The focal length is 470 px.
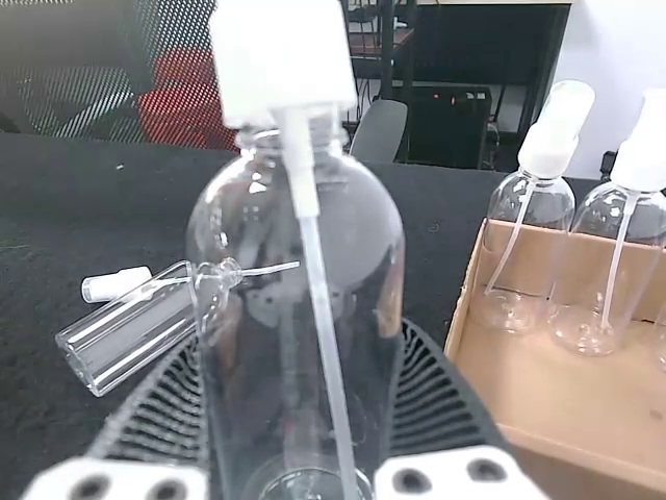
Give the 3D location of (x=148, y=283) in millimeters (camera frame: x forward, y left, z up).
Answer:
(315, 119, -26)

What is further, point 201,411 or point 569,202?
point 569,202

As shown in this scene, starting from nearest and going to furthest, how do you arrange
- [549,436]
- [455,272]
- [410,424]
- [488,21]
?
[410,424], [549,436], [455,272], [488,21]

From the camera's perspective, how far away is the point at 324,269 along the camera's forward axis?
4.65 inches

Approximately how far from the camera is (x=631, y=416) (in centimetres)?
23.4

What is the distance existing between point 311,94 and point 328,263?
41mm

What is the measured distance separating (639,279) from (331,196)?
20.2 centimetres

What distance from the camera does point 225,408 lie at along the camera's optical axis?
12.7 cm

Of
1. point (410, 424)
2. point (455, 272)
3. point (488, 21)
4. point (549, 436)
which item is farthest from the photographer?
point (488, 21)

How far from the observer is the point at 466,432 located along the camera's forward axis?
109mm

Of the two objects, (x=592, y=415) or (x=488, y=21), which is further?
(x=488, y=21)

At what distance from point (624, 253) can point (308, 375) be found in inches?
7.55

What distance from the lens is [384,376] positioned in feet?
0.435

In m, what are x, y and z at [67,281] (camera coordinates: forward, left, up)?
(0.335, 0.183, -0.026)

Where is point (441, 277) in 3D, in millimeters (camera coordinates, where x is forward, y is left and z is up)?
(321, -78, -22)

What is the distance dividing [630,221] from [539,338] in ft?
0.275

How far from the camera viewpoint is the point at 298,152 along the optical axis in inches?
4.38

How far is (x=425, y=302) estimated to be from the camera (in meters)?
0.304

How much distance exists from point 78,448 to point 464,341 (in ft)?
0.704

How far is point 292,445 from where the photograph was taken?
0.129 meters

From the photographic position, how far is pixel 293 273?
0.117 metres

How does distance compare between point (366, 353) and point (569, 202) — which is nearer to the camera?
point (366, 353)

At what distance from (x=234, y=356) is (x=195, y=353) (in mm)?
15
